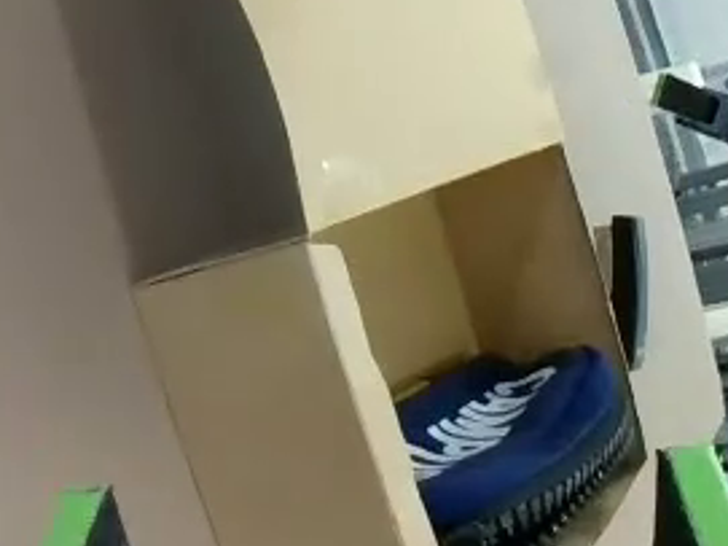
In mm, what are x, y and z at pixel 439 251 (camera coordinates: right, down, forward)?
(41, -12, 536)

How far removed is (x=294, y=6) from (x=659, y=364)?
58.8 centimetres

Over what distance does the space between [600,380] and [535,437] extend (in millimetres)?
68

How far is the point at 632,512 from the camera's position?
27.34 inches

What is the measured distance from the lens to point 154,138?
373mm

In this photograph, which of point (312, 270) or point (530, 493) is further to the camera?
point (530, 493)

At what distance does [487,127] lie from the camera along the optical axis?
42.1 centimetres

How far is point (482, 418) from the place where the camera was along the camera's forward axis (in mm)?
451

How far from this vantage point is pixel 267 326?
1.045 ft

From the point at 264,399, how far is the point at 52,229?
0.09 m

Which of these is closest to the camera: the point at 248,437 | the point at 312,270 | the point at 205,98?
the point at 312,270

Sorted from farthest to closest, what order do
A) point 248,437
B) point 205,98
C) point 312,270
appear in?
point 205,98
point 248,437
point 312,270

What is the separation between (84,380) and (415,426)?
6.57 inches

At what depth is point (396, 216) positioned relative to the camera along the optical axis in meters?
0.51

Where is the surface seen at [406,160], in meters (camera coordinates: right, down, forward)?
(0.016, -0.042, 0.359)

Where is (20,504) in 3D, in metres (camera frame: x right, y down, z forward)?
(-0.109, 0.074, 0.291)

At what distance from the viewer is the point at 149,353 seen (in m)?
0.35

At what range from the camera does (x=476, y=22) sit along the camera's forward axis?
44.4 centimetres

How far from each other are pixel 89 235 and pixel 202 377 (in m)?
0.06

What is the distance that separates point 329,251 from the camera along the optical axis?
0.31 m

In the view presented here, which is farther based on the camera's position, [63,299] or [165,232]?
[165,232]

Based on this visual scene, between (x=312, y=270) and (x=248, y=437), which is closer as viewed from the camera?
(x=312, y=270)

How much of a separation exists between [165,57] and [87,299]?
0.369 feet
